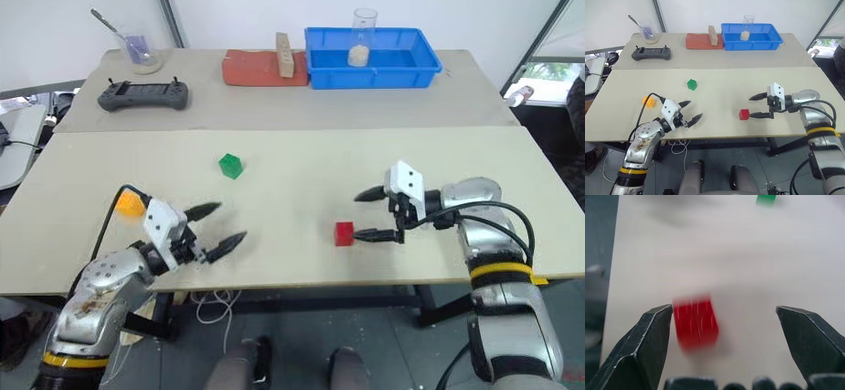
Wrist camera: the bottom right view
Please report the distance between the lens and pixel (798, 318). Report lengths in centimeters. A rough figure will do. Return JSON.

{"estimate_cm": 8}

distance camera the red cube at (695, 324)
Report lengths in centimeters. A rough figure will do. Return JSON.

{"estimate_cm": 12}

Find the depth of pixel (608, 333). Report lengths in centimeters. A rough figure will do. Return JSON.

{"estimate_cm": 14}

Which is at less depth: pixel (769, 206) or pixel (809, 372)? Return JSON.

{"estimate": "pixel (809, 372)"}

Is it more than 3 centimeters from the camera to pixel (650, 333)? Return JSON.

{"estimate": true}

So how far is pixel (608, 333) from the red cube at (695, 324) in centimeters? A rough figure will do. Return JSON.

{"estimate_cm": 9}

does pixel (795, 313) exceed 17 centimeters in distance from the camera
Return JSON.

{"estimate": false}

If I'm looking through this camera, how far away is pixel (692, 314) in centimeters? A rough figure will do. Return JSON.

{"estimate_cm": 12}

